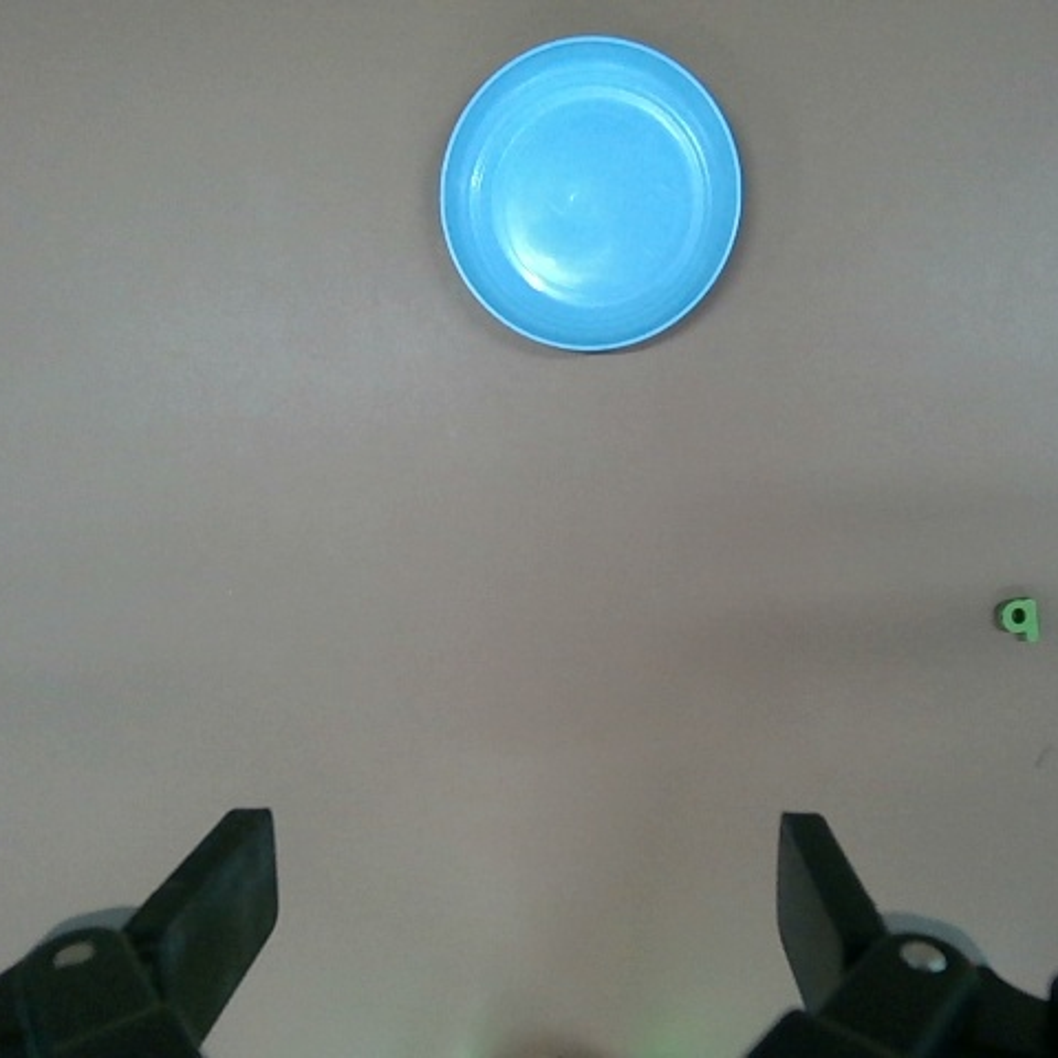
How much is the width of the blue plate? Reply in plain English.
The width across the blue plate works out to 7.8 in.
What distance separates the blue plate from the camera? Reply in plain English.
From the lens, the blue plate is about 22.7 in away.
